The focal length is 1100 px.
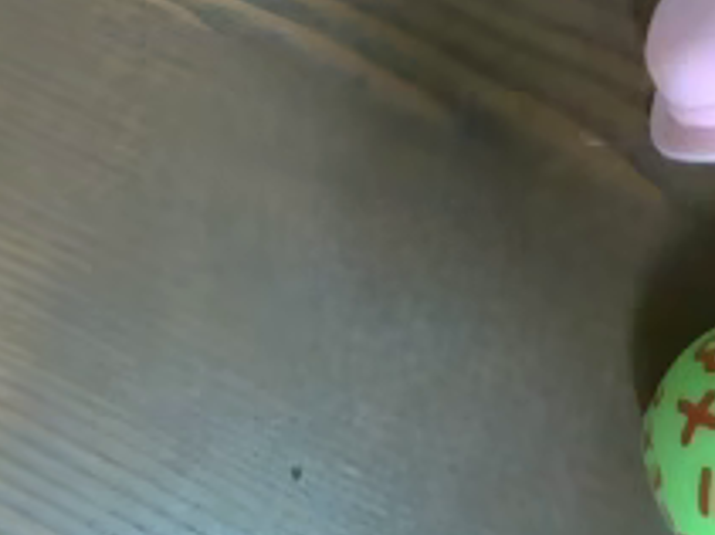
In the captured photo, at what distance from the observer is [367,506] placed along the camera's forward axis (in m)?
0.297

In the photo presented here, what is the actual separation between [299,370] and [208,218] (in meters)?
0.049

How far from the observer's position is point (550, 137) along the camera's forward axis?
30.4cm

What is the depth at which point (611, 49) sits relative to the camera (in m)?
0.306

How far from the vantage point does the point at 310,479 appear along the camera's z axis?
29.8cm

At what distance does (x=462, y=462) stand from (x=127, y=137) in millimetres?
128

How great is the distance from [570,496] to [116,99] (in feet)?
0.539

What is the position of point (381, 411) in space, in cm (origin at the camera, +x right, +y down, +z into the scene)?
(0.6, 3.8, 29.9)

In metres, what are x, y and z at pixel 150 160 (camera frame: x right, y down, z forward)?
(-0.058, -0.030, 0.307)

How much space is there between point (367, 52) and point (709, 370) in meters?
0.126

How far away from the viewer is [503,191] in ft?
0.995

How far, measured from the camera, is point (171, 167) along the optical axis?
30.7 centimetres

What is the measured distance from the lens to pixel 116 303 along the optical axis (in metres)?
0.304

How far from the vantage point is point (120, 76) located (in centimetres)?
31.0

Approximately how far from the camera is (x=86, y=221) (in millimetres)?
306

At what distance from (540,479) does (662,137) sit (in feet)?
0.310

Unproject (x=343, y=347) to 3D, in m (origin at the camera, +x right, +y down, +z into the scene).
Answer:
(-0.004, 0.021, 0.301)
